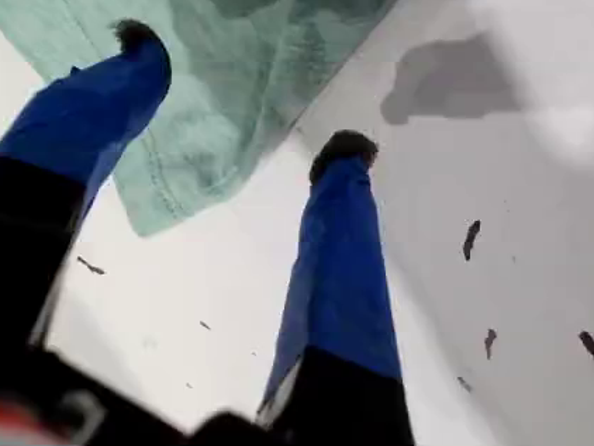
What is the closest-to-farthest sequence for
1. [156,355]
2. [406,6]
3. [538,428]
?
[406,6]
[538,428]
[156,355]

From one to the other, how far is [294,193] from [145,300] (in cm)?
8.2

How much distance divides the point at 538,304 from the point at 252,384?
0.343 feet

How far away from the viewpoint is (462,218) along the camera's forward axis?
160mm

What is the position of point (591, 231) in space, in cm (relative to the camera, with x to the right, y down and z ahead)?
(6.3, 0.2, 14.7)

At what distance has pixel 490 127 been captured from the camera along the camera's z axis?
14.5 cm

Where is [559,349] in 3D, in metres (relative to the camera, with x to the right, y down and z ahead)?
(0.063, 0.031, 0.168)

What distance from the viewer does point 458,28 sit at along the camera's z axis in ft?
0.449

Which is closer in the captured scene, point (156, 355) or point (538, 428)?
point (538, 428)

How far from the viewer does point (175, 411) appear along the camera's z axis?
0.261 metres

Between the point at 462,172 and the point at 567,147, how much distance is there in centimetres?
2.3

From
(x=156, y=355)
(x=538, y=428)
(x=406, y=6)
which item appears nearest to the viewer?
(x=406, y=6)

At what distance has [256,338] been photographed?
218 mm

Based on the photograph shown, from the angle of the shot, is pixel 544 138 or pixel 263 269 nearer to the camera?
pixel 544 138

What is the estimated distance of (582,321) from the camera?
160 mm

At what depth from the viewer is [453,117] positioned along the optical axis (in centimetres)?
14.8

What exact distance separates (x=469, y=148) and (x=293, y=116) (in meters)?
0.040

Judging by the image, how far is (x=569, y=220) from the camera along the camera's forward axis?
14.8 centimetres

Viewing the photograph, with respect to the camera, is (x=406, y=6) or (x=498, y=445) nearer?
(x=406, y=6)

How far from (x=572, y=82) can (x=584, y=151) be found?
15 mm

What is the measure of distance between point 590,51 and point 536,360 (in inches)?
3.16

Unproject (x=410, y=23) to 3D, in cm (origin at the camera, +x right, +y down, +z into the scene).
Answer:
(2.3, -4.1, 14.0)

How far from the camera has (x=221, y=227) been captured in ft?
0.651
